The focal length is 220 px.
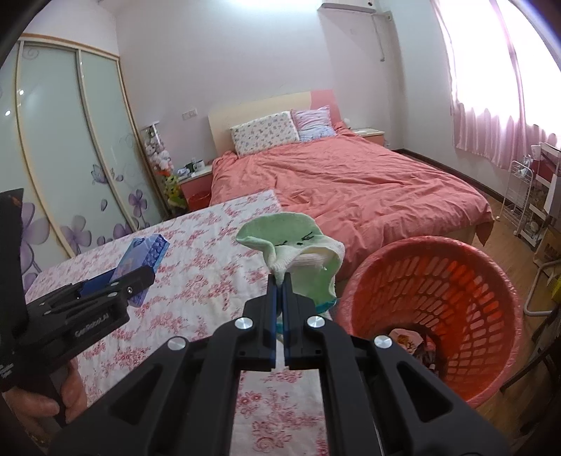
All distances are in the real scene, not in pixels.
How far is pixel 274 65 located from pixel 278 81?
22.1 cm

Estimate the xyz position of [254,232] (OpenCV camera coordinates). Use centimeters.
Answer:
(-1.8, 0.2, 15.1)

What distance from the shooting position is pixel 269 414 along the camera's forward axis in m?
0.145

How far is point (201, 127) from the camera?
2169 millimetres

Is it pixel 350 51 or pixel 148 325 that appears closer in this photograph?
pixel 148 325

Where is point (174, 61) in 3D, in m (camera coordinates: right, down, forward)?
(-1.200, -1.916, 1.673)

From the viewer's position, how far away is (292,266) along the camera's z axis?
134 millimetres

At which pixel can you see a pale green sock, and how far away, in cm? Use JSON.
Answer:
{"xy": [291, 246], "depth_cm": 14.6}

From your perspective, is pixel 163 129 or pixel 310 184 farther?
pixel 163 129

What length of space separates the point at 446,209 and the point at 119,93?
3042 mm

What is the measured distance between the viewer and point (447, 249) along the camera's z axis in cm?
27.7

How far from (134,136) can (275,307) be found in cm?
273.4

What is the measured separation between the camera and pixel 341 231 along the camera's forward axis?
0.758 meters

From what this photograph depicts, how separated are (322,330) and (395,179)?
120.8 centimetres

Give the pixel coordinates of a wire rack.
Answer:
(522, 196)

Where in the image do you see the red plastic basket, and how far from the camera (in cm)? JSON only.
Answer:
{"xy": [456, 281], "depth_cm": 27.8}

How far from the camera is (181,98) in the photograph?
193.5 cm

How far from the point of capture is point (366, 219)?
786mm

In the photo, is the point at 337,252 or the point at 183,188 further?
the point at 183,188

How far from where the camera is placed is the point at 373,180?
109.6cm
